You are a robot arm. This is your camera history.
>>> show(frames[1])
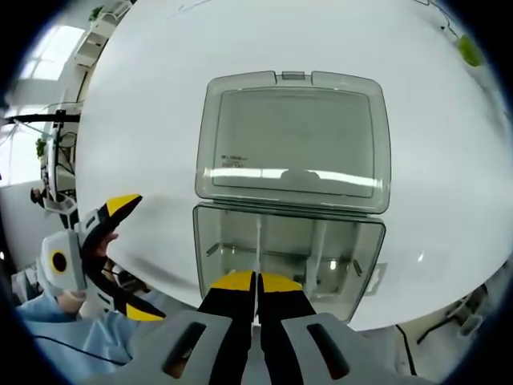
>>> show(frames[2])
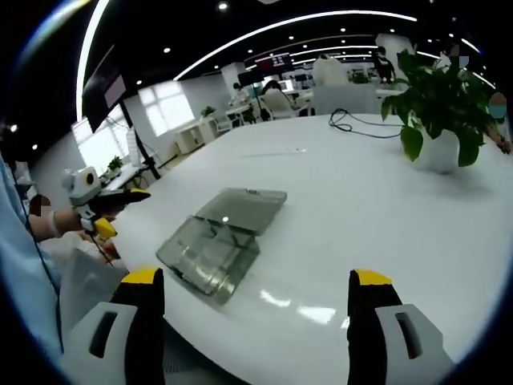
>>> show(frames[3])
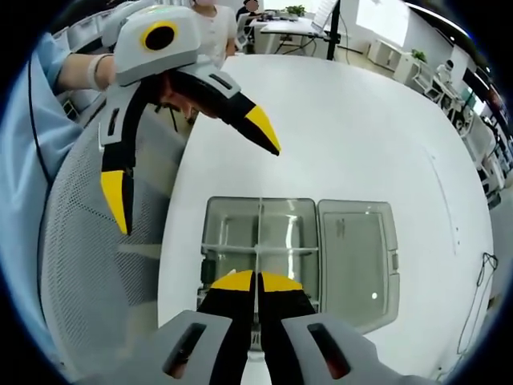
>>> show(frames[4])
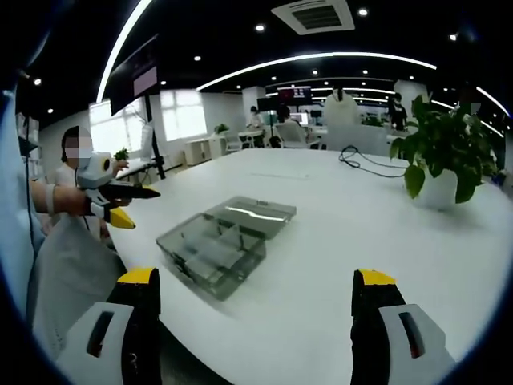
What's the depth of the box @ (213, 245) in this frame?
9.3 inches
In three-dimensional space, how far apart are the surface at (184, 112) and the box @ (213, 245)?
216.9 inches
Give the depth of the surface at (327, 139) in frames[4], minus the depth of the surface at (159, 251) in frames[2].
32.5 inches
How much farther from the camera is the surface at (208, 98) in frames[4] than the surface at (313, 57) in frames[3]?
179.2 inches
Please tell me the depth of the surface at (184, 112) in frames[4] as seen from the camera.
177.8 inches
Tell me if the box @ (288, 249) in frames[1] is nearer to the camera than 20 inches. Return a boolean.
true
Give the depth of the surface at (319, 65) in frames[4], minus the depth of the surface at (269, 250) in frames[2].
124.5 inches
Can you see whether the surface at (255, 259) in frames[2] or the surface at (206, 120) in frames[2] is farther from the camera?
the surface at (206, 120) in frames[2]
